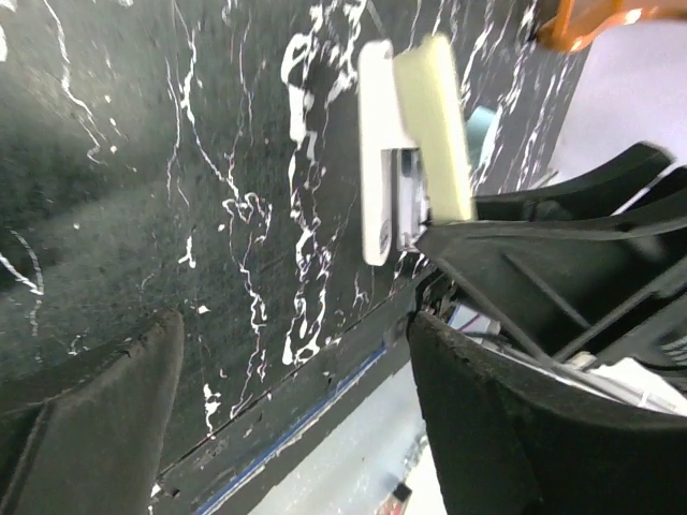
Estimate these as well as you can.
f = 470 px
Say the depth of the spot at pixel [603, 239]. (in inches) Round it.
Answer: 8
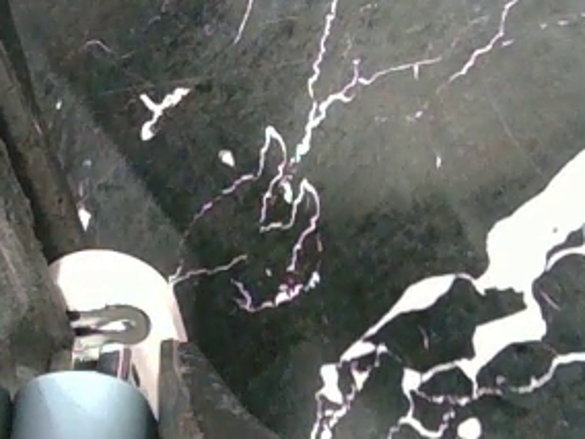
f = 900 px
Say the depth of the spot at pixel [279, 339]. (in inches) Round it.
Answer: 8
